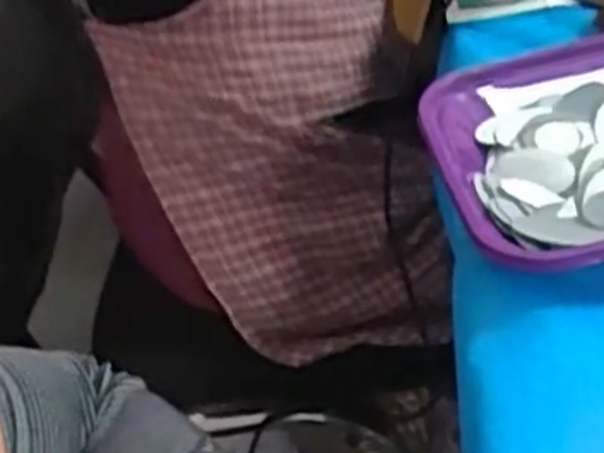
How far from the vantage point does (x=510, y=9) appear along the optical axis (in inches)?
29.34

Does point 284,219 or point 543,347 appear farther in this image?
point 284,219

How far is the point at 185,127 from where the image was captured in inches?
33.54

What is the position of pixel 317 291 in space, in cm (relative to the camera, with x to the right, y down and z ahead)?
(1.5, 5.9, 89.8)

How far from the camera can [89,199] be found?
1.480 metres

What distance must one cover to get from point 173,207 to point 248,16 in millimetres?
183

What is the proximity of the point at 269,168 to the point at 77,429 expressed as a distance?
0.484m

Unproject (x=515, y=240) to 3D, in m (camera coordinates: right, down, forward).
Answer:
(0.104, 0.007, 0.469)

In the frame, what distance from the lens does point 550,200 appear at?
50.5 centimetres

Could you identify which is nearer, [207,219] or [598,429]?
[598,429]

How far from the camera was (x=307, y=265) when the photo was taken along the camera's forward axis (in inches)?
34.99

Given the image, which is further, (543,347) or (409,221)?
(409,221)

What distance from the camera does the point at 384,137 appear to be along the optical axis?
0.891 meters

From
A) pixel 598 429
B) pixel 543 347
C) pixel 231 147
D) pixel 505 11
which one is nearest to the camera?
pixel 598 429

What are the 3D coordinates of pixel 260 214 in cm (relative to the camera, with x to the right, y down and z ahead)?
(-3.4, -1.0, 87.7)

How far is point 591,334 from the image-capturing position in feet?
1.450

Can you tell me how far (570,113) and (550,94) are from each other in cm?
3.2

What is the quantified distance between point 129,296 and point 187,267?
0.831ft

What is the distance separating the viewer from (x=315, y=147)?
860 mm

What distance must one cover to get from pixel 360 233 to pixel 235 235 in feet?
0.356

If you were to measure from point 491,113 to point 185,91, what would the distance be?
0.344 metres

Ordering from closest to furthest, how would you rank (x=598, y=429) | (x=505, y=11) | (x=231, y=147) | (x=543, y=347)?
(x=598, y=429), (x=543, y=347), (x=505, y=11), (x=231, y=147)

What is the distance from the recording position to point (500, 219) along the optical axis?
1.601 ft
